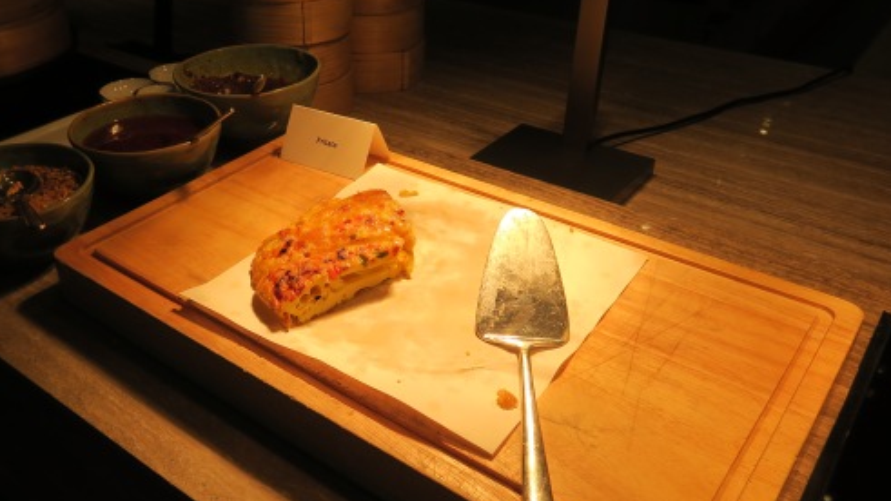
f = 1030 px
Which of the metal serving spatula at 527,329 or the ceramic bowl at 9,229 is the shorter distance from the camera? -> The nearer one is the metal serving spatula.
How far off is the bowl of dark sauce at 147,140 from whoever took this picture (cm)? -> Estimated at 85.6 cm.
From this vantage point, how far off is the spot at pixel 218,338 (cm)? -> It's 66.5 cm away.
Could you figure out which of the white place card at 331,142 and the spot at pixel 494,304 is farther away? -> The white place card at 331,142 lies farther out.
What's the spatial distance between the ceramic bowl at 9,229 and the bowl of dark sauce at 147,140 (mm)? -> The distance is about 153 mm.
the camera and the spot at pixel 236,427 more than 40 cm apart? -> Yes.
